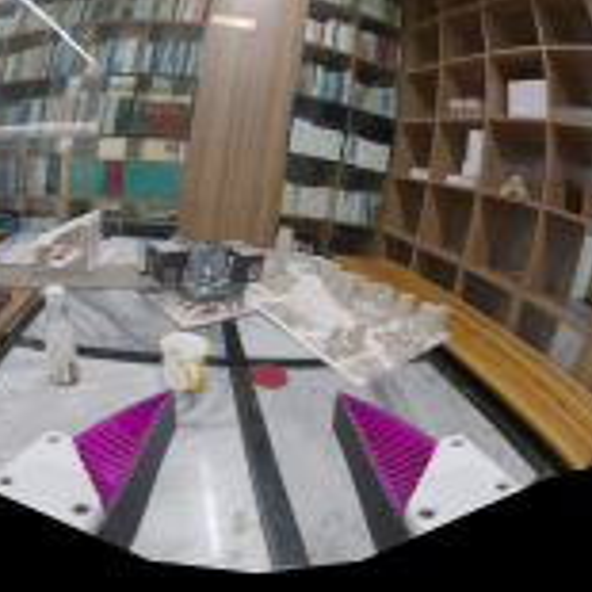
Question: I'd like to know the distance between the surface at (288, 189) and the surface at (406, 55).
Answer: 170.2 centimetres

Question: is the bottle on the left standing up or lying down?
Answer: The bottle is standing upright.

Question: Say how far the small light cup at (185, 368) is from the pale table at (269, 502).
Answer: 30.9 centimetres

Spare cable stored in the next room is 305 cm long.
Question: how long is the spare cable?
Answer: 305 cm

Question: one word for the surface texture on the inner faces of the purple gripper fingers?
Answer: Ridged

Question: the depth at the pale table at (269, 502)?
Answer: 44.1 centimetres

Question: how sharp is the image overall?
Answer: Soft and a bit blurry

